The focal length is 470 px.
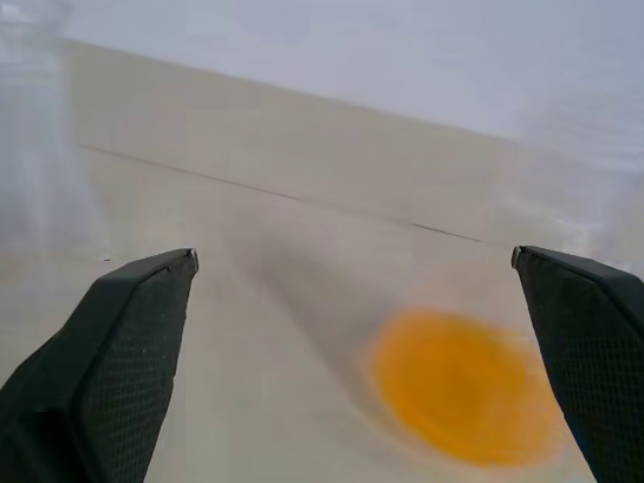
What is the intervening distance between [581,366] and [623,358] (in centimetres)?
1.1

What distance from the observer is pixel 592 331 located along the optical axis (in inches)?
2.83

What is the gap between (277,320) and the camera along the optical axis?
273 millimetres

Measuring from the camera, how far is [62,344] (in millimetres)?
62

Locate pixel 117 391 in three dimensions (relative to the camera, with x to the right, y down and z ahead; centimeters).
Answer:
(-2.9, 2.1, 6.5)

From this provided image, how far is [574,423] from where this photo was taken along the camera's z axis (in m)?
0.077

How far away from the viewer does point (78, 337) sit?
0.063 meters

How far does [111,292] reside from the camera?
7.0 cm

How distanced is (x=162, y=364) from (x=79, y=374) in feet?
0.078

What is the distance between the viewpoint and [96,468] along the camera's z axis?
0.202 ft

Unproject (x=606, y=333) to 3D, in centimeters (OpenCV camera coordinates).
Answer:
(4.3, 1.4, 6.8)

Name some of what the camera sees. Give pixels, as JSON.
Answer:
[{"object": "orange liquid", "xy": [467, 387]}]

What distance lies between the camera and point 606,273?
74mm
